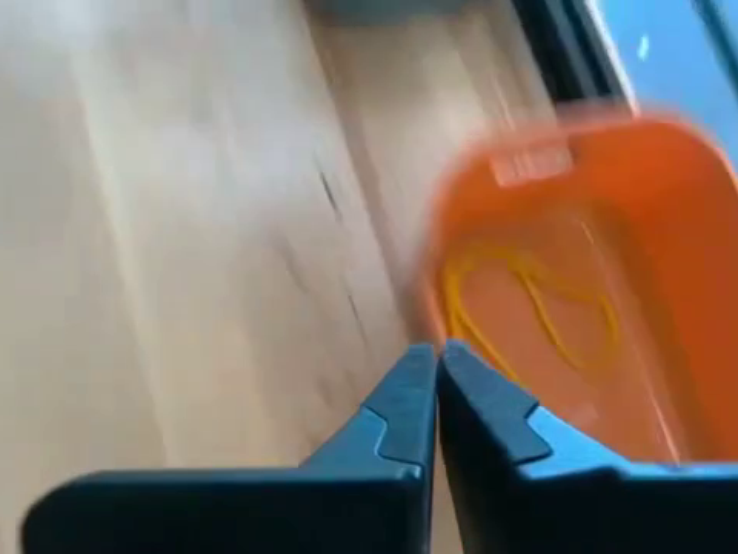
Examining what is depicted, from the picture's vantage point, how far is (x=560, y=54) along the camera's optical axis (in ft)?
0.67

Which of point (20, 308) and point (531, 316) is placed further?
point (531, 316)

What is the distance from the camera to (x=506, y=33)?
0.22m

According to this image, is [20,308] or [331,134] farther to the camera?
[331,134]

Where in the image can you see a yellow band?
(531,314)

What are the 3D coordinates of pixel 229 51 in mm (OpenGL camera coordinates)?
(-53, 87, -194)

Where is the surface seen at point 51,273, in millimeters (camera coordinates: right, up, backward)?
(-103, 1, -166)

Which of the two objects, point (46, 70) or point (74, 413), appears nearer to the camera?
point (74, 413)

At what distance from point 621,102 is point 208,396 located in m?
0.20

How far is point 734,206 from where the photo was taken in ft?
0.49

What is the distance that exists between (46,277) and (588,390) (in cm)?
19.4

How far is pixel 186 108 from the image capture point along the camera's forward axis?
18.6 centimetres

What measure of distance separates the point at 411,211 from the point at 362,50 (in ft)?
0.23

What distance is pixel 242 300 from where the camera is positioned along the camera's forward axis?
17.5 centimetres

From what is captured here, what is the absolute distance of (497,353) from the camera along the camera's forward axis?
0.601ft

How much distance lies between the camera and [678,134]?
151mm

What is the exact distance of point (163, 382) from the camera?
0.542 feet
